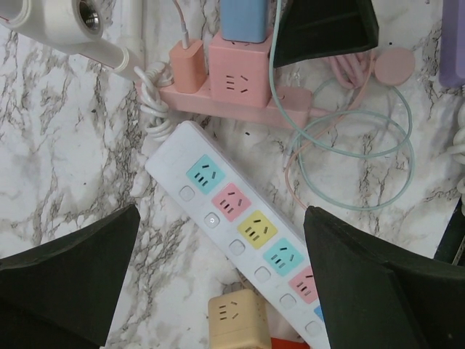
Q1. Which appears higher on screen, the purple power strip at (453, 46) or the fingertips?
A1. the purple power strip at (453, 46)

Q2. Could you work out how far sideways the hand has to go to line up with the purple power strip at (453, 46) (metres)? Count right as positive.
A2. +0.230

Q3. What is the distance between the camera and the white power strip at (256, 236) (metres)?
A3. 0.320

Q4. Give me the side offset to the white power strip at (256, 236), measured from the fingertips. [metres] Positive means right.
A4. +0.031

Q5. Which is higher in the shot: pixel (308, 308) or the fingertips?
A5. the fingertips

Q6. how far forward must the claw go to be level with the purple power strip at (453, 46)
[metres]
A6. 0.205

